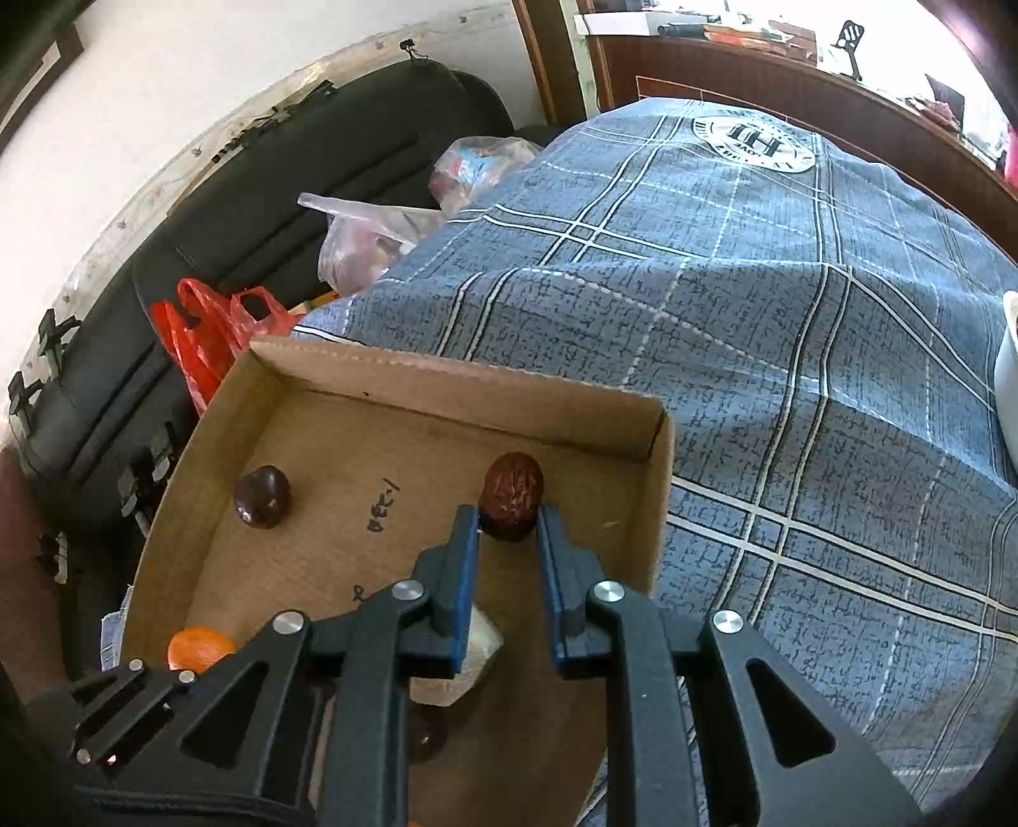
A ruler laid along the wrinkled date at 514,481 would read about 1.2 in.
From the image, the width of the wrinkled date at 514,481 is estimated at 0.8 in.
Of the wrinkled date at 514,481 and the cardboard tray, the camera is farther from the cardboard tray.
